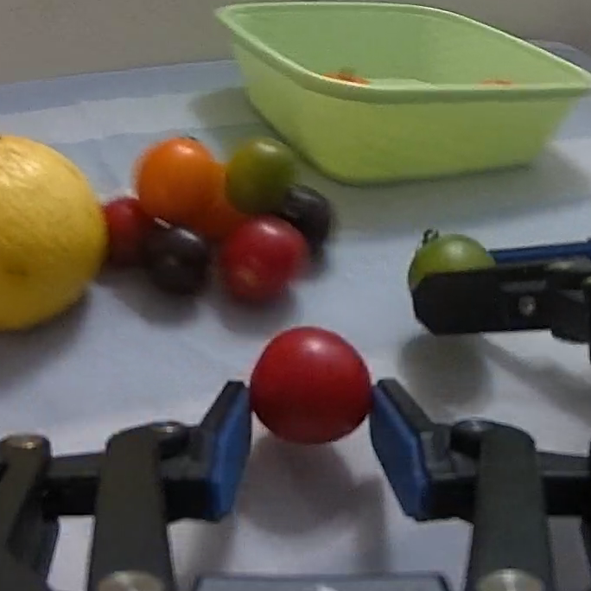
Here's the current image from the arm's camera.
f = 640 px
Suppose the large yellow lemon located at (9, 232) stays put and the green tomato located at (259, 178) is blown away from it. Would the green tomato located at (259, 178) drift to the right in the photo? yes
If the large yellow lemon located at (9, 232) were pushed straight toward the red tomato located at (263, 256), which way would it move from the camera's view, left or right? right
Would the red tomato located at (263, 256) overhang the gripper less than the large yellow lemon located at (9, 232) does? yes
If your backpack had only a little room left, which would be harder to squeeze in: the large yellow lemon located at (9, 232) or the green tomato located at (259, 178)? the large yellow lemon
